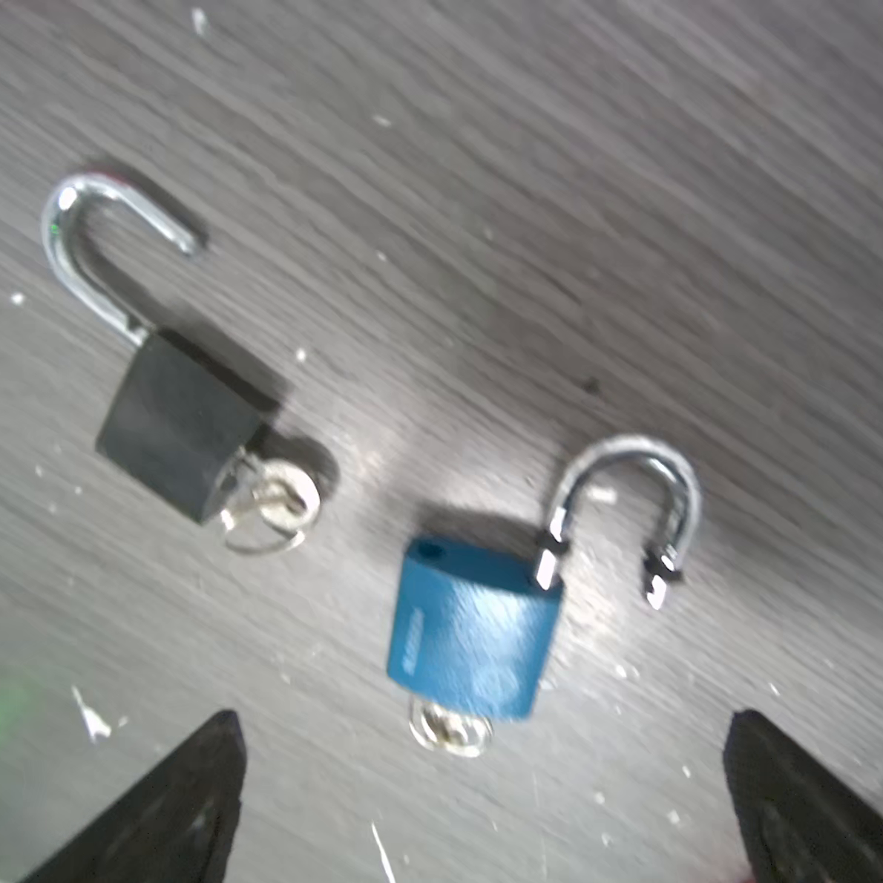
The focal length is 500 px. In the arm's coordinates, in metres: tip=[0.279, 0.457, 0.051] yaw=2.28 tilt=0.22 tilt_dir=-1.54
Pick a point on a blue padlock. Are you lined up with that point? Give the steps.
Blue padlock: at (479, 604)
Where the gripper would land: (502, 655)
Error right in the image: about -0.005 m
Error up in the image: about 0.012 m
Image right, in the arm's axes = (cos(yaw), sin(yaw)) = (cos(2.28), sin(2.28)) = (-0.651, 0.759)
Image up, in the arm's axes = (-sin(yaw), cos(yaw)) = (-0.759, -0.651)
Move = error right * image right + error up * image up = -0.005 * (-0.651, 0.759) + 0.012 * (-0.759, -0.651) = (-0.006, -0.012) m
Target = tip + move = (0.279, 0.457) + (-0.006, -0.012) = (0.273, 0.445) m
Distance to move = sqrt((-0.006)^2 + (-0.012)^2) = 0.013 m
Lined up (within 0.02 m)? 0.013 < 0.02, so yes
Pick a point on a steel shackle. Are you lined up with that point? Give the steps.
Steel shackle: at (667, 548)
Where the gripper would land: (502, 655)
Error right in the image: about 0.035 m
Error up in the image: about 0.021 m
Image right, in the arm's axes = (cos(yaw), sin(yaw)) = (cos(2.28), sin(2.28)) = (-0.651, 0.759)
Image up, in the arm's axes = (-sin(yaw), cos(yaw)) = (-0.759, -0.651)
Move = error right * image right + error up * image up = 0.035 * (-0.651, 0.759) + 0.021 * (-0.759, -0.651) = (-0.039, 0.013) m
Target = tip + move = (0.279, 0.457) + (-0.039, 0.013) = (0.240, 0.470) m
Distance to move = sqrt((-0.039)^2 + 0.013^2) = 0.041 m
Lined up (within 0.02 m)? 0.041 >= 0.02, so no
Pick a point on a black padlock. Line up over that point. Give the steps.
Black padlock: at (182, 424)
Where the gripper would land: (502, 655)
Error right in the image: about -0.069 m
Error up in the image: about 0.049 m
Image right, in the arm's axes = (cos(yaw), sin(yaw)) = (cos(2.28), sin(2.28)) = (-0.651, 0.759)
Image up, in the arm's axes = (-sin(yaw), cos(yaw)) = (-0.759, -0.651)
Move = error right * image right + error up * image up = -0.069 * (-0.651, 0.759) + 0.049 * (-0.759, -0.651) = (0.008, -0.084) m
Target = tip + move = (0.279, 0.457) + (0.008, -0.084) = (0.287, 0.373) m
Distance to move = sqrt(0.008^2 + (-0.084)^2) = 0.084 m
Lined up to begin with (within 0.02 m)? 0.084 >= 0.02, so no
